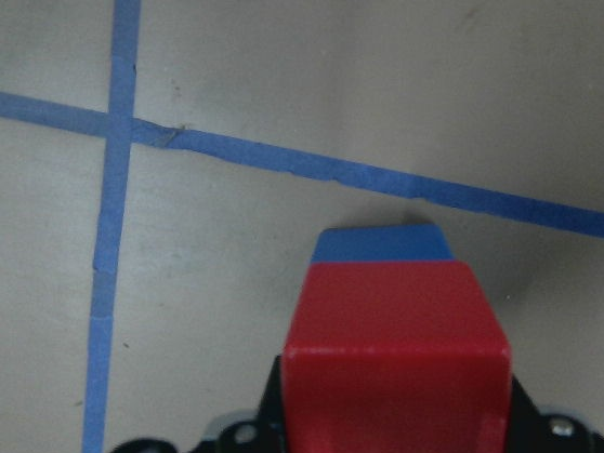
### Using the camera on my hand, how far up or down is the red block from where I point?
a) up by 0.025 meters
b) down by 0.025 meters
a

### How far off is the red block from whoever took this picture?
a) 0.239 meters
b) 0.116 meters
b

